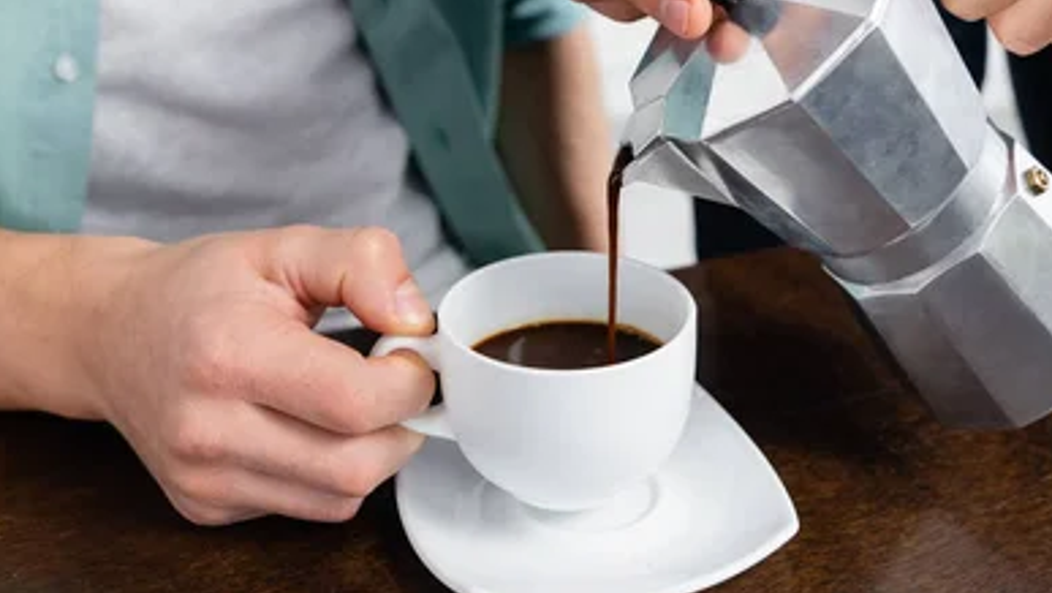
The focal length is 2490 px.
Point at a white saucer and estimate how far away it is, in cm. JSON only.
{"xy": [607, 542], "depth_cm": 82.9}
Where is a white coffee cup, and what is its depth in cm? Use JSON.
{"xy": [561, 403], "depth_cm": 80.4}
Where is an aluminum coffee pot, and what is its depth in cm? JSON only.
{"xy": [887, 167], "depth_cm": 79.6}
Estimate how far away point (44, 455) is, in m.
0.877
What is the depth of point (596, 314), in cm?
89.9
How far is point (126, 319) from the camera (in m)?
0.854
